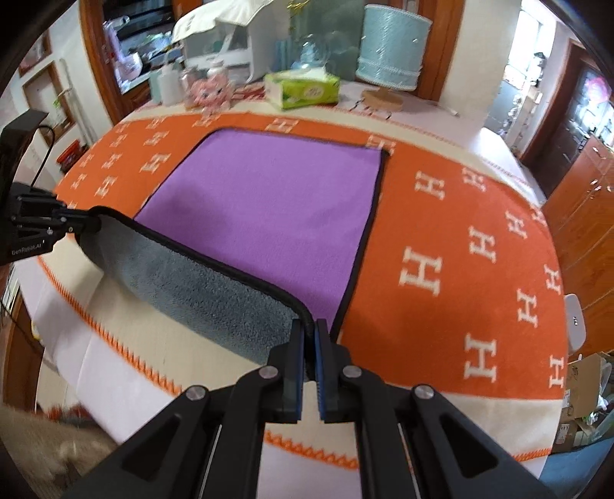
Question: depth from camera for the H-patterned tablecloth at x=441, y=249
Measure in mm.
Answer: I'd say 238 millimeters.

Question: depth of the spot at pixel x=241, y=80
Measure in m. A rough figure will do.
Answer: Around 0.49 meters.

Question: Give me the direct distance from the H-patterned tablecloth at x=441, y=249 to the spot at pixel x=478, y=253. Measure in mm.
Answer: Roughly 60 millimeters in a straight line.

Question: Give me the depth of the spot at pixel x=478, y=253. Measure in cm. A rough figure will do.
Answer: 24 centimeters, roughly.

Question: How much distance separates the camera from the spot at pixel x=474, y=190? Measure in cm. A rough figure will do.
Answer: Around 30 centimeters.

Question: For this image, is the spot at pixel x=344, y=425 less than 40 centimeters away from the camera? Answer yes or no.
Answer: Yes

